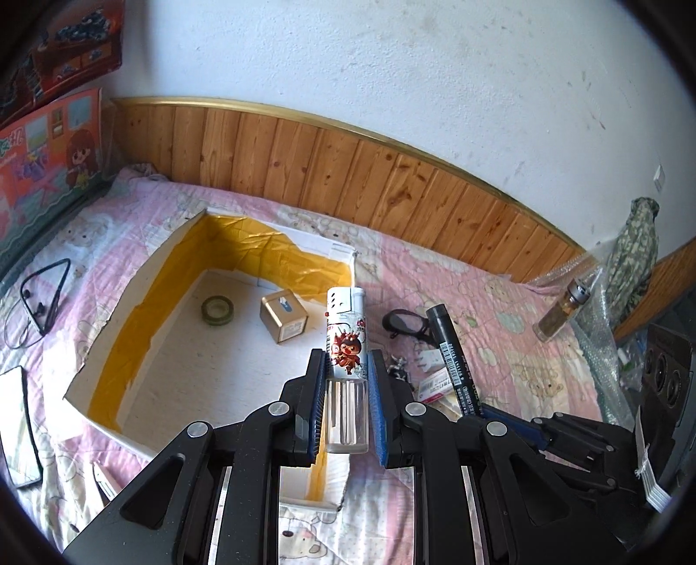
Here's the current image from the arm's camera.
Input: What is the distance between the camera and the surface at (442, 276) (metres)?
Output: Roughly 0.608 m.
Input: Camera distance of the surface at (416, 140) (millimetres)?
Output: Close to 510 mm.
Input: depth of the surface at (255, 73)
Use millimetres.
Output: 409 mm from the camera.
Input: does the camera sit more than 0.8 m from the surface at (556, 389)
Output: Nope
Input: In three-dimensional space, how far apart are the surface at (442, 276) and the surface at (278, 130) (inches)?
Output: Around 19.7 in, point to point.
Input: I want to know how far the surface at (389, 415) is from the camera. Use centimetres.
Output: That's 7.6 cm.
